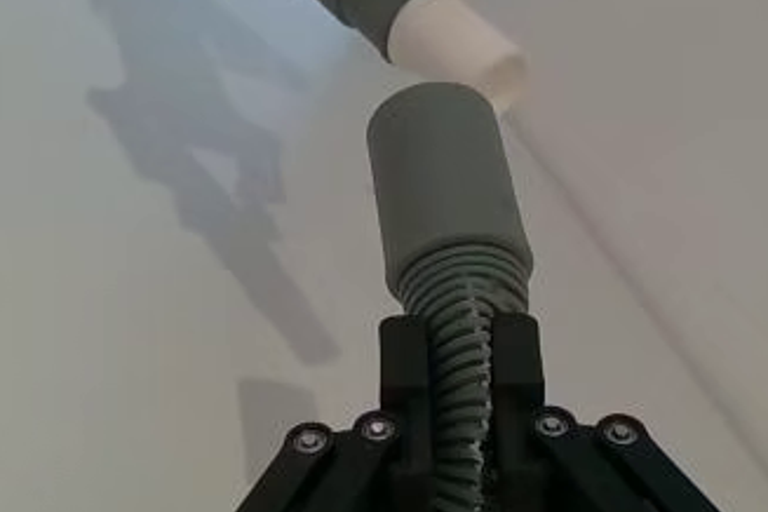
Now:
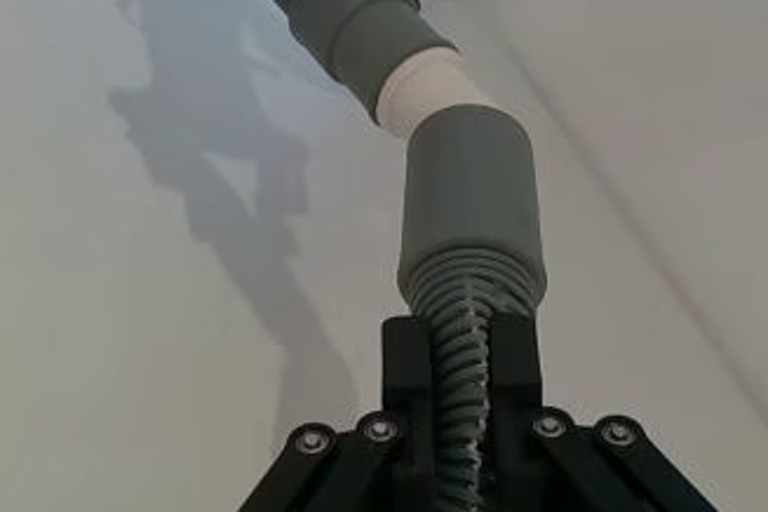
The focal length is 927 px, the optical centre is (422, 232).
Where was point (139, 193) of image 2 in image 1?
[122, 189]
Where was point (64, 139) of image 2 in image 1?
[46, 139]
